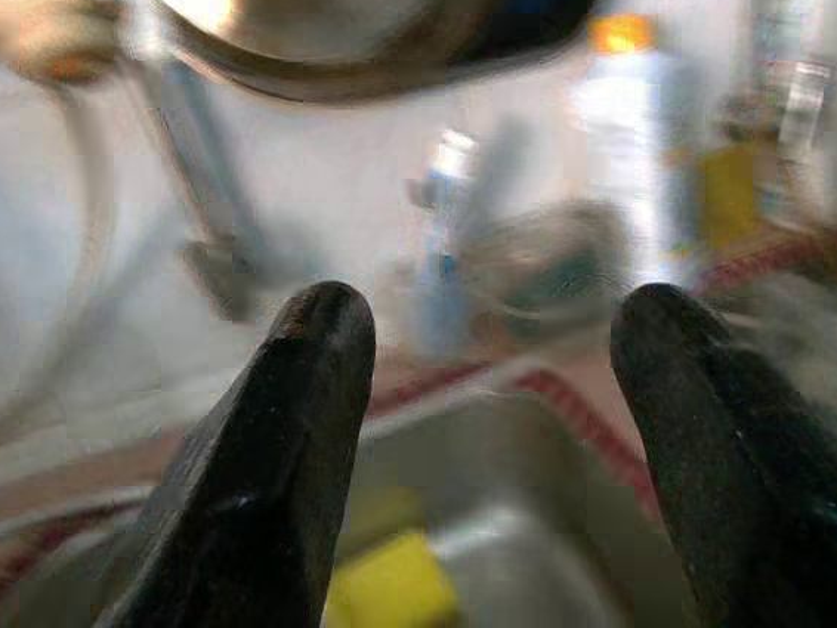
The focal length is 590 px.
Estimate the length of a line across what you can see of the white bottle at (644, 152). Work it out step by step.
Actual span ≈ 8.1 cm
Edge pixels: (589, 156), (692, 149)
Span in pixels = sqrt((692 - 589)^2 + (156 - 149)^2) = 103 px
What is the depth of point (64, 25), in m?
0.22
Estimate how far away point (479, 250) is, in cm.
45.9
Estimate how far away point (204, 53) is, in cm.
39.1
